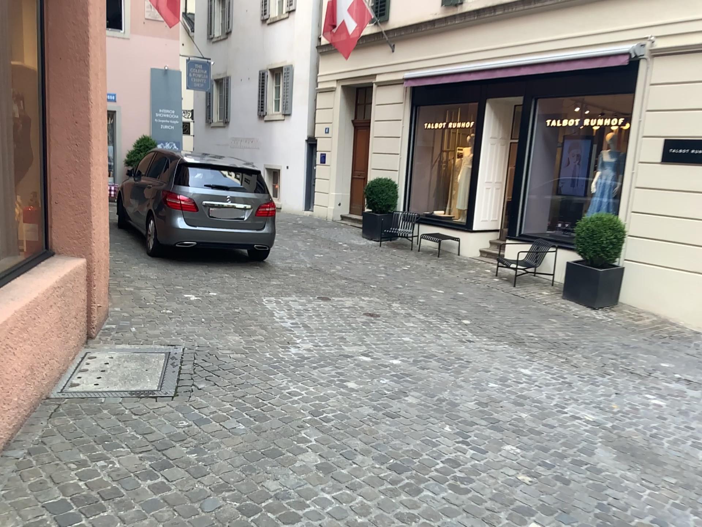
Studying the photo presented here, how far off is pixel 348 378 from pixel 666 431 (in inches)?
89.5

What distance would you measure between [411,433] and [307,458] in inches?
29.2

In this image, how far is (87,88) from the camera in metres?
4.28

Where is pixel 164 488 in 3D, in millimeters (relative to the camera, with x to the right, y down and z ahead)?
(-793, 986, 2576)

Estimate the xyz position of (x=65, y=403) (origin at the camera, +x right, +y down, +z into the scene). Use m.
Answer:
(-1.61, 0.80, 3.38)

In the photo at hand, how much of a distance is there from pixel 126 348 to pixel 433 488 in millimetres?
2652

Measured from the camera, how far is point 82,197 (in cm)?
442

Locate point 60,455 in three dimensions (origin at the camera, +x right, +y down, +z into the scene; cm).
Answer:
(-134, 90, 276)

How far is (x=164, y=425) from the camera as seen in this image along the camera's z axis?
10.5 ft

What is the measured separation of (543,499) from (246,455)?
4.82ft

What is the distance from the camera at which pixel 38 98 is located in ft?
13.9

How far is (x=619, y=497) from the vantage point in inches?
119

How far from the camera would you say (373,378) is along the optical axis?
14.3ft

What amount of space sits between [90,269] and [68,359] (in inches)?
34.3

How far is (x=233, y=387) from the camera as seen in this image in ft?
12.6

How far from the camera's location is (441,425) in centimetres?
363

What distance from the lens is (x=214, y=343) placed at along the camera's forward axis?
4719 millimetres
